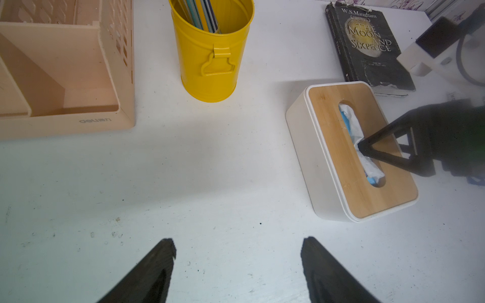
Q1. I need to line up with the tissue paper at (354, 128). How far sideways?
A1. Something like 160 mm to the right.

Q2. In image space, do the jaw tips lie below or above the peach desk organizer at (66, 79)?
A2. The jaw tips appear below the peach desk organizer at (66, 79) in the photo.

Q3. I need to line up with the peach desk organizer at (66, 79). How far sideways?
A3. Something like 215 mm to the left.

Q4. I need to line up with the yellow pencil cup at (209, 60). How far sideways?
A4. Something like 33 mm to the left.

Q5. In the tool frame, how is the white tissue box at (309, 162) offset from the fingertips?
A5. Move 103 mm to the right, 41 mm down and 152 mm forward.

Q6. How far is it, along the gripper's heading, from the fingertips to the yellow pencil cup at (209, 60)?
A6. Roughly 148 mm ahead of the tips.

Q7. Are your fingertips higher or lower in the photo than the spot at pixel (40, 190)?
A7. In the photo, the fingertips appear lower than the spot at pixel (40, 190).

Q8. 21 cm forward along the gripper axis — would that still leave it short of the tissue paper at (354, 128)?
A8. no

